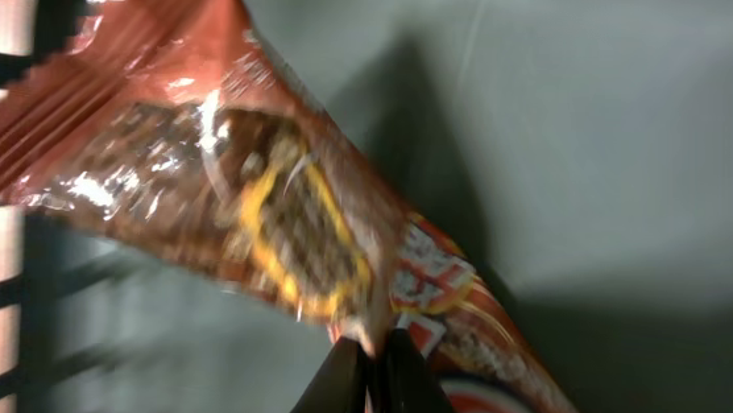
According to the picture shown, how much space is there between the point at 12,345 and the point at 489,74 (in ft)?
0.570

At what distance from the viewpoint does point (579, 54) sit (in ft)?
0.318

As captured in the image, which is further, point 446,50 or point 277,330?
point 277,330

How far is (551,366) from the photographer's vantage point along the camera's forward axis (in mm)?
110

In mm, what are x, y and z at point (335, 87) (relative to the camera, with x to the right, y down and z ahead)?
(-8, -32, 115)

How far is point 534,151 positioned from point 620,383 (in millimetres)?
61

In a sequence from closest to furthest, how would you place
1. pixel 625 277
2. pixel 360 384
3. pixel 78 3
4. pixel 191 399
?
pixel 360 384, pixel 625 277, pixel 78 3, pixel 191 399

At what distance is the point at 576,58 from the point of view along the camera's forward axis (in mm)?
97

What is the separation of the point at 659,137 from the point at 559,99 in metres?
0.023

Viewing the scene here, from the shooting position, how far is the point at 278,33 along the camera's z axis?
0.117 m

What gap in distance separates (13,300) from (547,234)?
0.166 m

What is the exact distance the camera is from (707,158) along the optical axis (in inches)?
3.61

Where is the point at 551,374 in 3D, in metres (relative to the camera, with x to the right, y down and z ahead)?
(0.048, 0.043, 0.109)

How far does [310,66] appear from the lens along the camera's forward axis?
0.116 meters

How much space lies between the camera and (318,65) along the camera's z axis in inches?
4.55

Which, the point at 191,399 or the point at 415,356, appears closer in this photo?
the point at 415,356

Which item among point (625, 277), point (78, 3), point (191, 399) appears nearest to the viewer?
point (625, 277)

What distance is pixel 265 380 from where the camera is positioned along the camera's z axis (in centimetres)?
13.9

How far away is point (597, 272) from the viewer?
0.103 meters

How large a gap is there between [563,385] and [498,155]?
62 millimetres

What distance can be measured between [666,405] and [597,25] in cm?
9.2

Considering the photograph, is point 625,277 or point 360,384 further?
point 625,277

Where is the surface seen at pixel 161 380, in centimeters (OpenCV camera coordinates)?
(-7.3, 6.2, 15.4)
